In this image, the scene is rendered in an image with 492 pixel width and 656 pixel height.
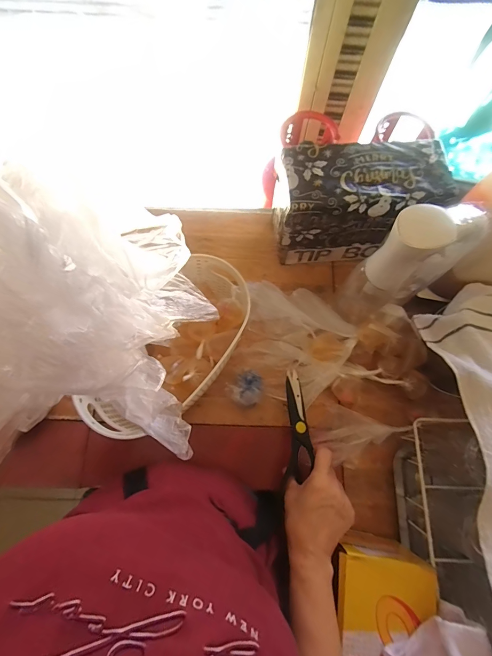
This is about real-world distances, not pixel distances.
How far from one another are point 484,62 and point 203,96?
74.77 inches

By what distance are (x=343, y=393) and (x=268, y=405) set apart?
0.123 metres

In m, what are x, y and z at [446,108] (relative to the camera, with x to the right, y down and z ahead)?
(0.746, -0.815, 1.213)

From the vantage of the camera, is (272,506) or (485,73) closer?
(272,506)

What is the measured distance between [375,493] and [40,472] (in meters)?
0.521

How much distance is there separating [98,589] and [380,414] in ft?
1.500

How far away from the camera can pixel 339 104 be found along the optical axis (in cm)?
111.1

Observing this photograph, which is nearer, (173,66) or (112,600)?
(112,600)

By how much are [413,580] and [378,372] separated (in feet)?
0.891

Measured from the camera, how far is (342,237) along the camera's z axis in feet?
1.736

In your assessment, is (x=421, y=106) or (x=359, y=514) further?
(x=421, y=106)

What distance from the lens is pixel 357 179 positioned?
0.460m

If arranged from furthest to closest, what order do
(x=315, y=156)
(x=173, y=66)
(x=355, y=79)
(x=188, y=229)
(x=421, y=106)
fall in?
(x=173, y=66)
(x=421, y=106)
(x=355, y=79)
(x=188, y=229)
(x=315, y=156)

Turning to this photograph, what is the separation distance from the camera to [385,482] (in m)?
0.511

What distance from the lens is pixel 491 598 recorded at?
339mm

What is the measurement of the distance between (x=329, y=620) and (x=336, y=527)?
0.087 metres

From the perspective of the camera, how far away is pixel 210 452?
0.523 metres

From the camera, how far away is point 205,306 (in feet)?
1.020

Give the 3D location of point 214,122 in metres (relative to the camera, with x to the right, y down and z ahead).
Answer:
(-0.241, -1.563, 2.482)

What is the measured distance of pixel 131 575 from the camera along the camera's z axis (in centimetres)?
20.3

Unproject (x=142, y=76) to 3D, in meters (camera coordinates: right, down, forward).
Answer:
(-0.718, -1.741, 2.261)

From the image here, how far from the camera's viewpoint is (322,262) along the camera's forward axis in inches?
24.07

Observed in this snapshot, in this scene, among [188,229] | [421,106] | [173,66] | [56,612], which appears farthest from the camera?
[173,66]
